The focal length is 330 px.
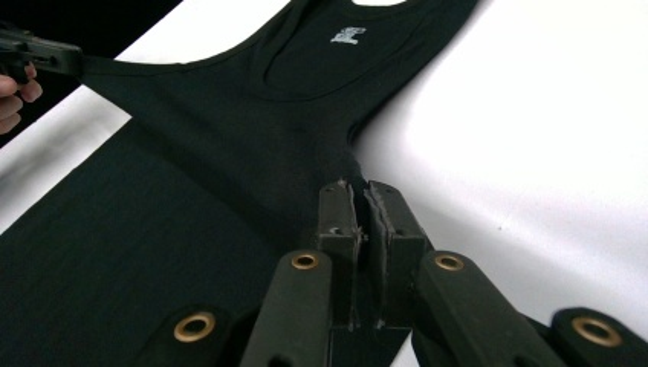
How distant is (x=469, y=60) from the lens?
232 mm

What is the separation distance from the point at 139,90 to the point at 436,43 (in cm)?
27.4

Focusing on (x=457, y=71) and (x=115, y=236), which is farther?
(x=115, y=236)

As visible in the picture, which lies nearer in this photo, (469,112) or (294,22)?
(469,112)

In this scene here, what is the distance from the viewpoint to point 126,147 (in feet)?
1.11

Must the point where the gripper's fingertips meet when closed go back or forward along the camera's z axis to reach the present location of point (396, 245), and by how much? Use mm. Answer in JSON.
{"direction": "back", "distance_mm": 37}

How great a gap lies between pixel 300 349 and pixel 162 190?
0.851 ft

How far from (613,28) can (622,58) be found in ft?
0.10

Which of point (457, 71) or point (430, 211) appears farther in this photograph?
point (457, 71)

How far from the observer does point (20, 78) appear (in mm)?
329

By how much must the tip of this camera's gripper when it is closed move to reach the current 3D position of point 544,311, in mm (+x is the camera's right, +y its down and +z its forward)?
(81, 46, 22)

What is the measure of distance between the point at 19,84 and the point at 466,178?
0.43 meters

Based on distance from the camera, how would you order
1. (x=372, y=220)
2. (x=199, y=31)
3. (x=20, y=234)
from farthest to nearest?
(x=199, y=31)
(x=20, y=234)
(x=372, y=220)

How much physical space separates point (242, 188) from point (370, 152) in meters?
0.09

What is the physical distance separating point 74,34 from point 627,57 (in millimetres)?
731

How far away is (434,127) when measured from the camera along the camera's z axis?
0.21m

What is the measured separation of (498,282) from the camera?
0.15 metres

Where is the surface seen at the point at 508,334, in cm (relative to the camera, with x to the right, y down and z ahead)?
(2.9, 2.4, 5.2)

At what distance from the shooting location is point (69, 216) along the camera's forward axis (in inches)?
11.95

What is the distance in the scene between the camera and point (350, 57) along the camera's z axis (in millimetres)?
286

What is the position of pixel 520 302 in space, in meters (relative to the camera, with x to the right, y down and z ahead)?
(0.083, 0.050, 0.140)

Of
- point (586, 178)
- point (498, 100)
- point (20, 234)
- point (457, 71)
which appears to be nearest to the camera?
point (586, 178)

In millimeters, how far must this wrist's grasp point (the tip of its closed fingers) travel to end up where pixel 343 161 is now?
82

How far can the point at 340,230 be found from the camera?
80mm

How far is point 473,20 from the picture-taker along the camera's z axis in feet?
0.84

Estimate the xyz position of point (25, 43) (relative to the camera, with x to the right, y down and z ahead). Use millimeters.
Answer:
(-280, -131, 311)

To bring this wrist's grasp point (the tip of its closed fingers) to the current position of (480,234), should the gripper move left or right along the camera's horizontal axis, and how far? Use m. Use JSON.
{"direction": "right", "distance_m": 0.068}
